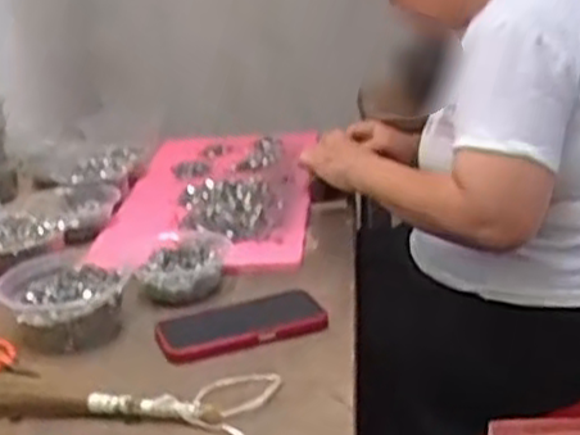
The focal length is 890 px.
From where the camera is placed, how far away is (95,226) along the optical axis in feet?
3.96

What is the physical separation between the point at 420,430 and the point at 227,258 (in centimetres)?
44.9

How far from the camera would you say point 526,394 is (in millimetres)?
1282

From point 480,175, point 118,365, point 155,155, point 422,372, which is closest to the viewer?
point 118,365

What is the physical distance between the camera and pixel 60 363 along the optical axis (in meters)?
0.86

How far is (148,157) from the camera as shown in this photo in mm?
1455

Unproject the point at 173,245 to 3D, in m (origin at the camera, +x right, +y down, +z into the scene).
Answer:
(-0.136, 0.033, 1.037)

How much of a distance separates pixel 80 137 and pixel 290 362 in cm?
90.2

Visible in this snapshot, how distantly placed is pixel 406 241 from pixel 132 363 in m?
0.67

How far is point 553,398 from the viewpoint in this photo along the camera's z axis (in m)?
1.28

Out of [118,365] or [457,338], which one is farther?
[457,338]

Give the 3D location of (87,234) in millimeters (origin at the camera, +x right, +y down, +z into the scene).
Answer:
(-271, 22, 1191)

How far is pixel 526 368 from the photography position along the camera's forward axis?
126.0cm

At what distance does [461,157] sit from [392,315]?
25.1cm

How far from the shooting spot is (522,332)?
123.1 cm

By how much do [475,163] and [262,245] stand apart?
0.29 meters

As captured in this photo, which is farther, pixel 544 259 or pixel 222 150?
pixel 222 150

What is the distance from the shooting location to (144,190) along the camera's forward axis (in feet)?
4.33

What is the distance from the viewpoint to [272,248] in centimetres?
107.8

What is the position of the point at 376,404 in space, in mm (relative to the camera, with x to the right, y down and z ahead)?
(127, 274, 1299)

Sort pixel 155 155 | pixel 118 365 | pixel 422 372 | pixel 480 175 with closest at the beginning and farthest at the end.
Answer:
1. pixel 118 365
2. pixel 480 175
3. pixel 422 372
4. pixel 155 155

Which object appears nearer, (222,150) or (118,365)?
(118,365)

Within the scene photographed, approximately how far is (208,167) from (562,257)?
0.59m
